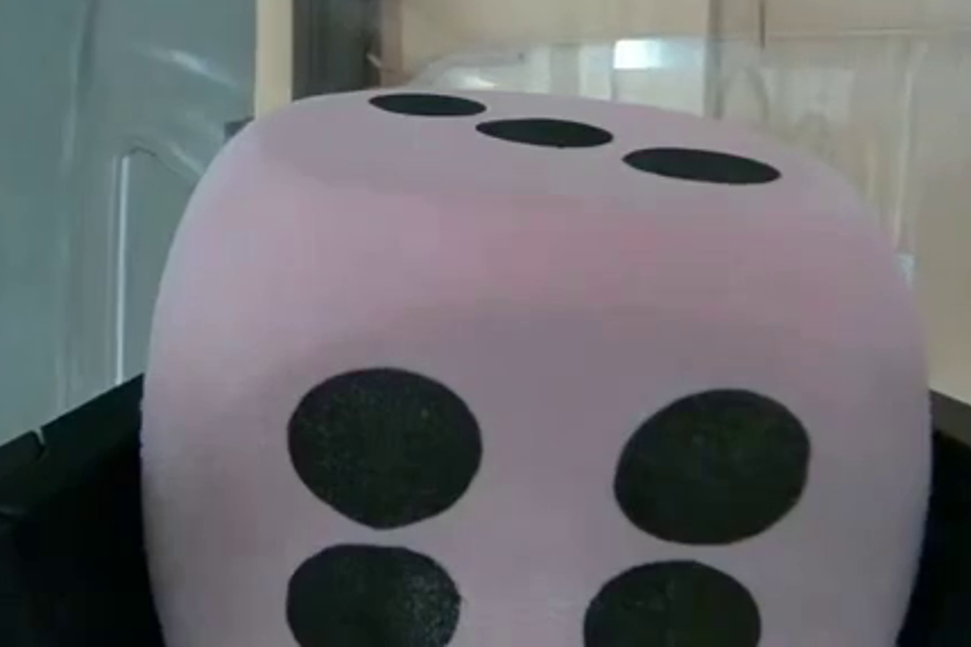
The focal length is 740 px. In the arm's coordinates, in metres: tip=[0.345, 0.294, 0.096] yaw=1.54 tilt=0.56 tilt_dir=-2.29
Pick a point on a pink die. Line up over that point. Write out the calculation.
Pink die: at (537, 410)
Going straight down, the gripper lands at: (511, 374)
Error right in the picture ≈ 0.020 m
Error up in the picture ≈ 0.006 m (measured in the arm's xy plane; from this camera angle, the point appears below the landing spot)
Picture right, in the arm's axes = (cos(yaw), sin(yaw)) = (cos(1.54), sin(1.54)) = (0.031, 1.000)
Picture up, in the arm's axes = (-sin(yaw), cos(yaw)) = (-1.000, 0.031)
Move = error right × picture right + error up × picture up = 0.020 × (0.031, 1.000) + 0.006 × (-1.000, 0.031) = (-0.005, 0.020) m
Target = tip + move = (0.345, 0.294) + (-0.005, 0.020) = (0.340, 0.314) m
Distance to move = √((-0.005)² + 0.020²) = 0.021 m
Lined up before the move (within 0.02 m)? 0.021 ≥ 0.02, so no
